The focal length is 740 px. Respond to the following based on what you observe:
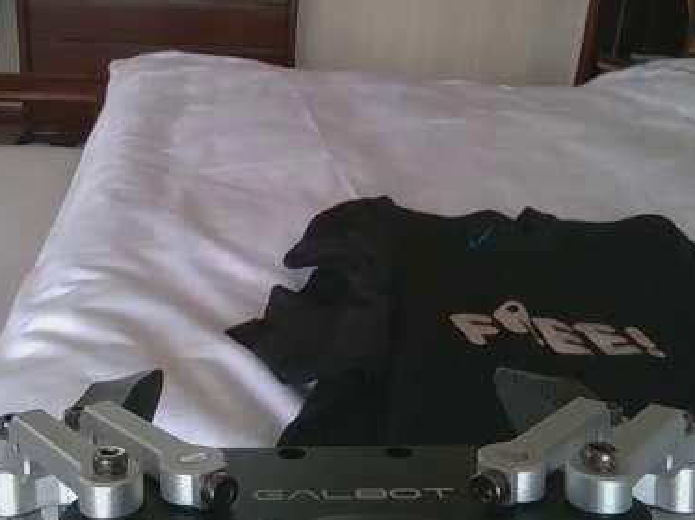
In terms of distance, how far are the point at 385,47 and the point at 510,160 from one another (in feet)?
9.197

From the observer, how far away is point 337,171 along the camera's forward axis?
89.6 cm

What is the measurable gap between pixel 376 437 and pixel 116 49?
2907mm

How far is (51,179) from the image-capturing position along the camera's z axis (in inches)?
53.03

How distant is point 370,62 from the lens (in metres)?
3.696

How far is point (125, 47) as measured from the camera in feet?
9.738

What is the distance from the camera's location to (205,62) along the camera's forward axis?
154.9 cm

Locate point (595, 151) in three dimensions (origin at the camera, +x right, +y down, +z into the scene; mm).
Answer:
(369, -164, 1116)

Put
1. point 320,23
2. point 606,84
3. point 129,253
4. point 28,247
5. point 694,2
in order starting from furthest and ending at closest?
point 320,23 > point 694,2 > point 606,84 > point 28,247 > point 129,253

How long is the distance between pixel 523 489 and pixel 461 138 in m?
1.045

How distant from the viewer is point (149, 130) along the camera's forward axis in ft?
3.532

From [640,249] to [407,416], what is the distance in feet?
1.357

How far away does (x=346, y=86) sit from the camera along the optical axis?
1470 mm

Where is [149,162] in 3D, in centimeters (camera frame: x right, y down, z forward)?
(-25.7, -12.7, 93.0)

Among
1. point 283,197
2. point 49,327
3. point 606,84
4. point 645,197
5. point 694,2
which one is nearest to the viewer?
point 49,327

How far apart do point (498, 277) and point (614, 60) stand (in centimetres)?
230.3

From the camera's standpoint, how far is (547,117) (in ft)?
4.313

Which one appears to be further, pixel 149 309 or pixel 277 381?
pixel 149 309

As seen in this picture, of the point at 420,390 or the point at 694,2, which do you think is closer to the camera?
the point at 420,390

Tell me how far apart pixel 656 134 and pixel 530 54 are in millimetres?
2715

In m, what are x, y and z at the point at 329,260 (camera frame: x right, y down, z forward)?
(-0.015, 0.000, 0.613)

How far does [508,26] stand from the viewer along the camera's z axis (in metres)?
3.763
